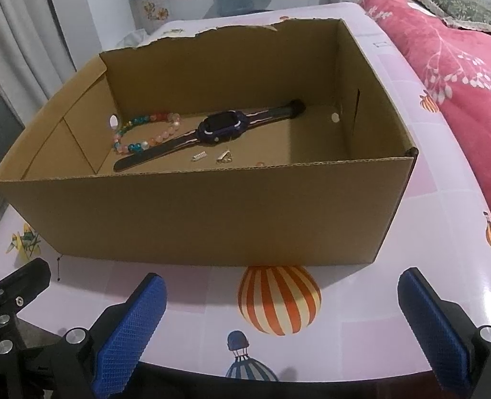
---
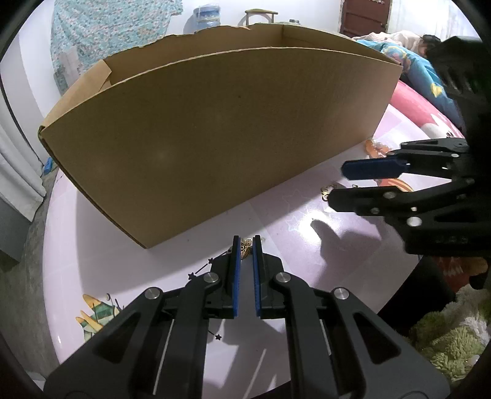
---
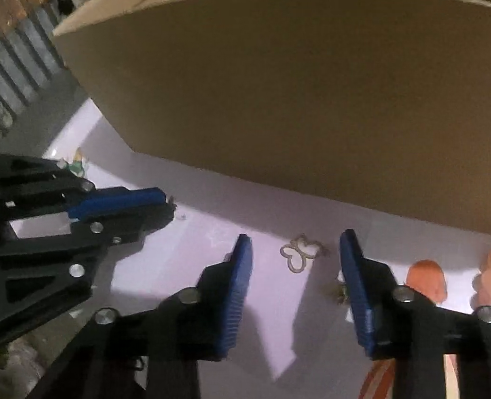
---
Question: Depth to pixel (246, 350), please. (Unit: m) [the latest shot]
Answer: 0.124

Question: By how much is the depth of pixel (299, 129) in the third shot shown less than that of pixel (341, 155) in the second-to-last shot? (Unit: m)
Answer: 0.082

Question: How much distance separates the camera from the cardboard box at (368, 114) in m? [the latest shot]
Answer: 0.079

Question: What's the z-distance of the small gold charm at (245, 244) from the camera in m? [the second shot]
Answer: 0.130

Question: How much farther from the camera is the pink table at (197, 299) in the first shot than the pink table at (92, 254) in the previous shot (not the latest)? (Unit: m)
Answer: 0.098

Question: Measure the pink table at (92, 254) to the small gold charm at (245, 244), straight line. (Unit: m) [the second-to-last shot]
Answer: 0.135

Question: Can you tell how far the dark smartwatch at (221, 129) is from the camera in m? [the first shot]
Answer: 0.313

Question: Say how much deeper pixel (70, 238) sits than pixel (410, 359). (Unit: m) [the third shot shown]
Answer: 0.071

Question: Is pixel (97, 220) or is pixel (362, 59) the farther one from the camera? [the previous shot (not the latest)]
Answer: pixel (97, 220)

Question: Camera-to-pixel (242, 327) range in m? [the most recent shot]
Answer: 0.130

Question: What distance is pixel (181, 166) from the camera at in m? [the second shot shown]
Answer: 0.087

